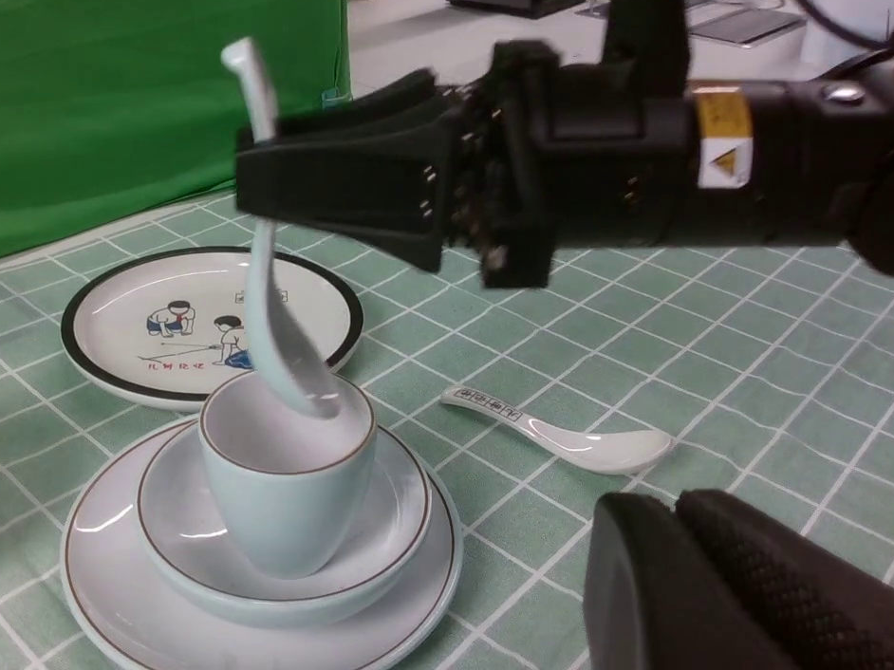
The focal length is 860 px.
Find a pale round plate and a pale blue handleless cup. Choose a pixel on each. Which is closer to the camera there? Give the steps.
Pale round plate: at (152, 320), depth: about 57.5 cm
Pale blue handleless cup: at (287, 457), depth: about 37.9 cm
Compare the depths: 37.9 < 57.5
Closer to the camera: pale blue handleless cup
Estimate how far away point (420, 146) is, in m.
0.269
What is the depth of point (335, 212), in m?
0.288
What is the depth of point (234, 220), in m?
0.725
